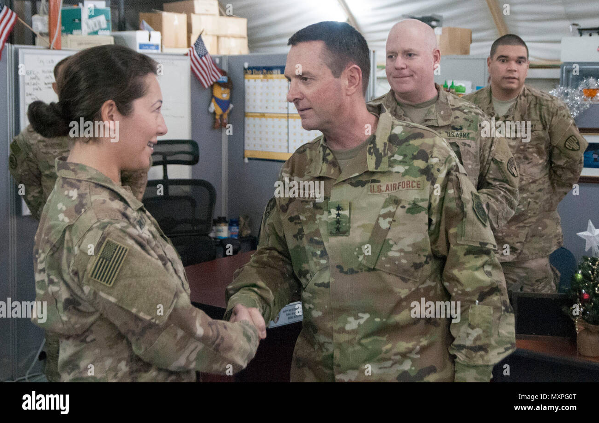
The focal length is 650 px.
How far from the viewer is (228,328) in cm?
142

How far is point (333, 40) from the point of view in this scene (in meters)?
1.66

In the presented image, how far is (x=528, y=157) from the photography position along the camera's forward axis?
3.36 meters

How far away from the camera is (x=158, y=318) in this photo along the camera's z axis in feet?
4.05

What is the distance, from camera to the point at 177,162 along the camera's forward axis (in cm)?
392

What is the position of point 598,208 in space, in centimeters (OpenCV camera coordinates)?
(209, -2, 453)

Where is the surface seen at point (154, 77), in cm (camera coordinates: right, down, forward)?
(-32, -29, 142)

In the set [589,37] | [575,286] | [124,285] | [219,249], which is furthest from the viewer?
[589,37]

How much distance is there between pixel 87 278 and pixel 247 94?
3.37 meters

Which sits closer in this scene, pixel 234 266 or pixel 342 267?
pixel 342 267

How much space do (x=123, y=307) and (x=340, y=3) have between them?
7.33 meters

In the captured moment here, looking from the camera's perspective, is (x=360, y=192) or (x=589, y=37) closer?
(x=360, y=192)

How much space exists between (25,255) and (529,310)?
2796 mm

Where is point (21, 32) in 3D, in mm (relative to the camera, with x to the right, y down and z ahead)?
(-2164, -1397, 5058)

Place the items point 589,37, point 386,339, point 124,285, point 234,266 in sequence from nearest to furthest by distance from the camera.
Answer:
1. point 124,285
2. point 386,339
3. point 234,266
4. point 589,37

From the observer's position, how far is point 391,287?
1.63 metres

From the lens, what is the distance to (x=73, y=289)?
1.25m

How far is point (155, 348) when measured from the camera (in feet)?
4.13

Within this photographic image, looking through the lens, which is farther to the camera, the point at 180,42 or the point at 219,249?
the point at 180,42

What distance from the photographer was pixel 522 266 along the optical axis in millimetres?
3409

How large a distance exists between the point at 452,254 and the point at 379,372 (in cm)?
35

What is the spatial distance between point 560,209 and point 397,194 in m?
3.40

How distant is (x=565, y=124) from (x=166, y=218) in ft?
7.29
